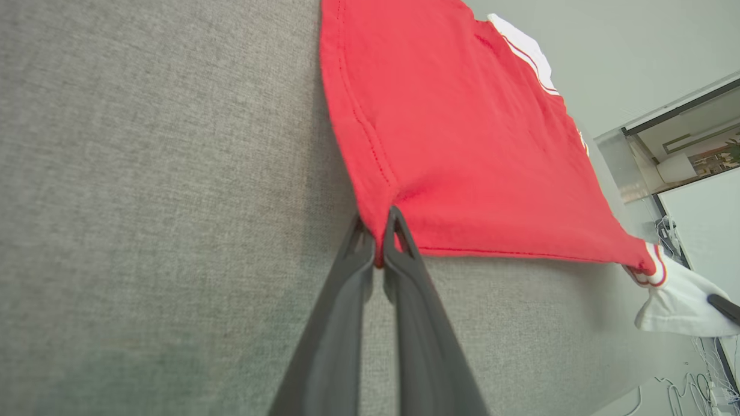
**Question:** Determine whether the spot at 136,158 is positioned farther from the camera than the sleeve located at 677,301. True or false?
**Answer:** False

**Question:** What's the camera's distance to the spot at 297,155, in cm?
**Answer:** It's roughly 13.9 centimeters from the lens.

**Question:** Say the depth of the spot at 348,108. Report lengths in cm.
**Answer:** It's roughly 15.0 centimeters from the lens.

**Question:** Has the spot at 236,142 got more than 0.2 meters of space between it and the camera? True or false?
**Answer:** False

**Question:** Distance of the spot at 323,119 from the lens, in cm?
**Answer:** The depth is 15.2 centimeters.

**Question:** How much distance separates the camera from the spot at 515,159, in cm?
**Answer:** It's roughly 25.3 centimeters from the lens.

